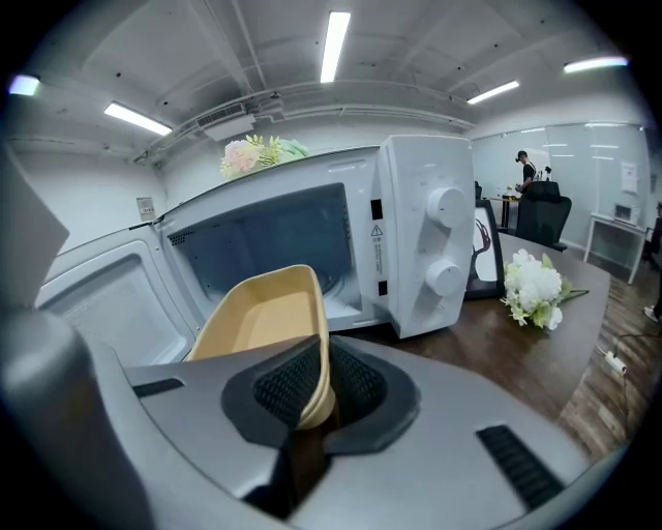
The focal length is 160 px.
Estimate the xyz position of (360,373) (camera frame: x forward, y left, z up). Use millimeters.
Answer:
(73, -16, -60)

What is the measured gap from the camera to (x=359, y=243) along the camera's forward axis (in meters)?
0.186

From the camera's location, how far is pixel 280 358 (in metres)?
0.075

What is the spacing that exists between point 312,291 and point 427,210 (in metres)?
0.153

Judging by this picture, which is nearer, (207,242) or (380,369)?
(380,369)

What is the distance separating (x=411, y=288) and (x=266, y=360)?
16.3cm

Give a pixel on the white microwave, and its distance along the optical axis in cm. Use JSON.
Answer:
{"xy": [424, 248], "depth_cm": 15.0}

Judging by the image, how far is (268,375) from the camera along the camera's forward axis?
6.0 cm

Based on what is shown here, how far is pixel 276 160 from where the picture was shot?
21.4 cm

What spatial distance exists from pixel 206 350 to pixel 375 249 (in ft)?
0.711

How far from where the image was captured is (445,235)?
142mm

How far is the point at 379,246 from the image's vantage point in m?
0.184

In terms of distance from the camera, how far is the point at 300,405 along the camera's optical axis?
0.075m

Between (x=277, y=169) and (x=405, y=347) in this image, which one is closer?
(x=277, y=169)

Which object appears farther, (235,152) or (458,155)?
(235,152)

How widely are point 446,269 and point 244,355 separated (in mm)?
191

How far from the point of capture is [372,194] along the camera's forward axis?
0.163 meters

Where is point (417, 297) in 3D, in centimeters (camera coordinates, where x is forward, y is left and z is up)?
(17.3, -10.5, -4.4)

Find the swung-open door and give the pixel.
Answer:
(98,301)
